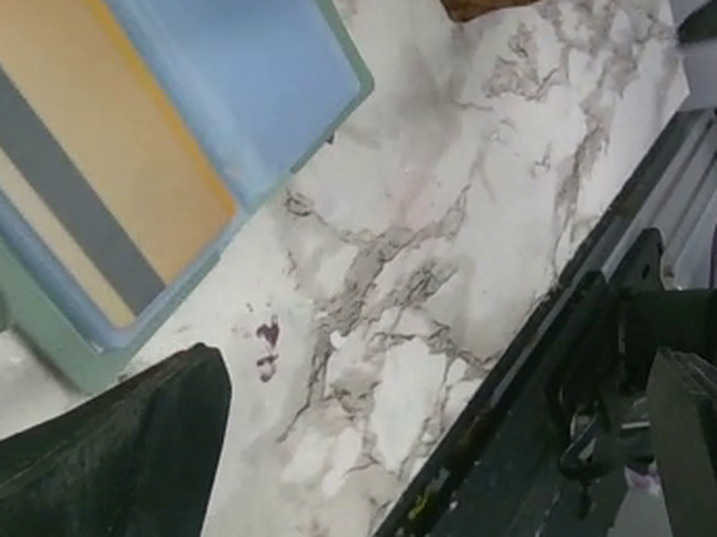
### Identify whether the holder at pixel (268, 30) is left or right of the gripper in the image.
left

### In gripper-forward terms, how far away is the holder from the tips? A rough figure will do.
15 cm

